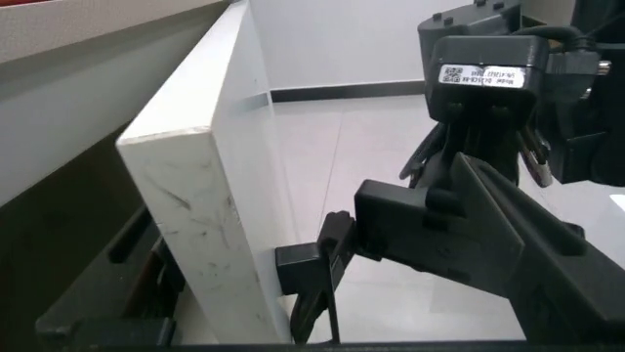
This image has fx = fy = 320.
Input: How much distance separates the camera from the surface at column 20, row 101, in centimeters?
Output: 18.9 centimeters.
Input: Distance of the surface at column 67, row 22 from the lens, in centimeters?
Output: 21.7 centimeters.
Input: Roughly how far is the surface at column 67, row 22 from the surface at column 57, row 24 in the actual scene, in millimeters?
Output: 10 millimeters.
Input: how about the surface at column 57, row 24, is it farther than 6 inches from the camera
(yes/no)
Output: Yes.
